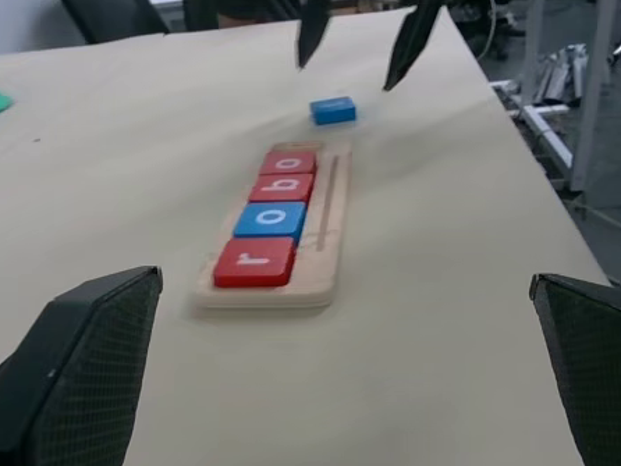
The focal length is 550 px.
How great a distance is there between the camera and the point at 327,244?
0.239 metres

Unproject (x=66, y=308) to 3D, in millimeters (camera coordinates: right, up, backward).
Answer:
(-33, -10, -73)

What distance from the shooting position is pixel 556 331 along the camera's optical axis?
3.71 inches

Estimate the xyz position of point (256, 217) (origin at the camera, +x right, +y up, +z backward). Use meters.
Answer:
(-0.025, 0.007, -0.259)

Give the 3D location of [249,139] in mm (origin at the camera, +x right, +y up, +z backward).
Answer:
(-42, 65, -386)

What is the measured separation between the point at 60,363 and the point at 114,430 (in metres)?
0.018

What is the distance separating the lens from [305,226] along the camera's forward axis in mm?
254

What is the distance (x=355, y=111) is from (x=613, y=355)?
32.9cm

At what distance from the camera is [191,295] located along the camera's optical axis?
230 millimetres

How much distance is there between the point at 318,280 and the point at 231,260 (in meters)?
0.038

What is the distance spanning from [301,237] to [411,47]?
19.7 centimetres

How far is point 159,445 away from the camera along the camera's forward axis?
139 millimetres

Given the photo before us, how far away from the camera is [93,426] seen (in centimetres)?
6.9

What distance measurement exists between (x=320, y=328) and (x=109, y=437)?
13.2 cm

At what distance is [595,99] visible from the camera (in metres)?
1.506

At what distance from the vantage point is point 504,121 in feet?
1.168

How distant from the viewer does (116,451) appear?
76 millimetres

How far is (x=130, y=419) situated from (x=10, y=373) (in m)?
0.026
